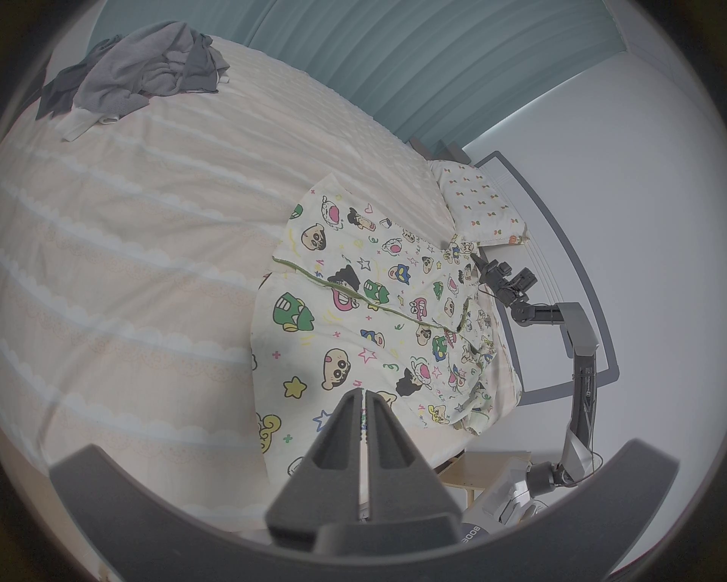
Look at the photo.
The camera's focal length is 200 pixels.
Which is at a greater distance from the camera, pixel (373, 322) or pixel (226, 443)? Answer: pixel (373, 322)
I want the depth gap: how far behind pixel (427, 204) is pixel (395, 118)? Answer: 427 mm
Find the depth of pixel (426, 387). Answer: 277 mm
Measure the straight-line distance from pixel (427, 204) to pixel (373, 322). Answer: 604 mm
